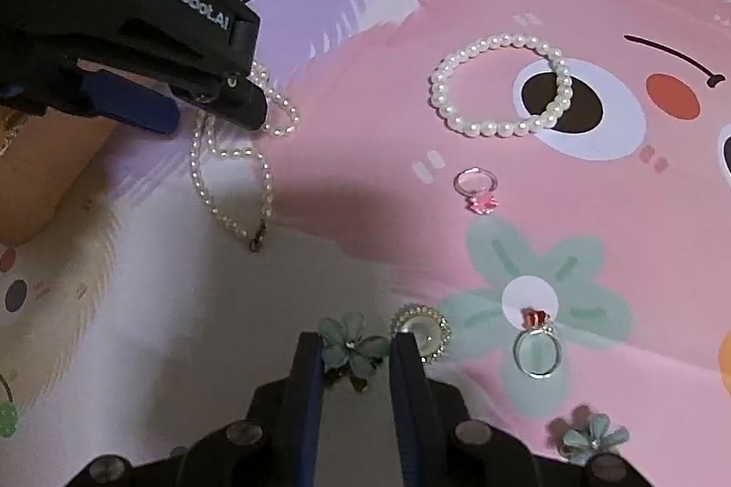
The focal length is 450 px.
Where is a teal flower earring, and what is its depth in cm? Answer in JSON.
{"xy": [354, 348], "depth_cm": 14.9}
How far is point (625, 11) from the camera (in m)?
0.229
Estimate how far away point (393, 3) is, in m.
0.250
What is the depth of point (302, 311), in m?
0.161
